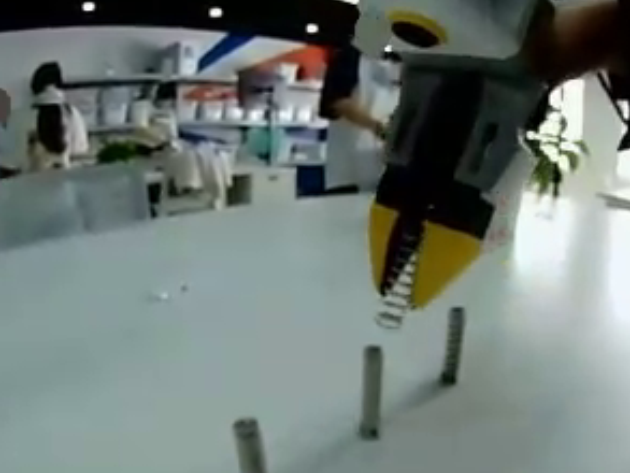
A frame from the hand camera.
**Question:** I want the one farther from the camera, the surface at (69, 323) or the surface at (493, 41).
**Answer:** surface at (69, 323)

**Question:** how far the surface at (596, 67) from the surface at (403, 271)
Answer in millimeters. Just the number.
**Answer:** 163

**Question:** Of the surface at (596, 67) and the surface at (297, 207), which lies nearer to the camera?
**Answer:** surface at (596, 67)

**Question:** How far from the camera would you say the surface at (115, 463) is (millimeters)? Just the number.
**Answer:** 233

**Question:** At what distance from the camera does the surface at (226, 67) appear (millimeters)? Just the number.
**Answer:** 4754

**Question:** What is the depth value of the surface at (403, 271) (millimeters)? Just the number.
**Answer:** 239

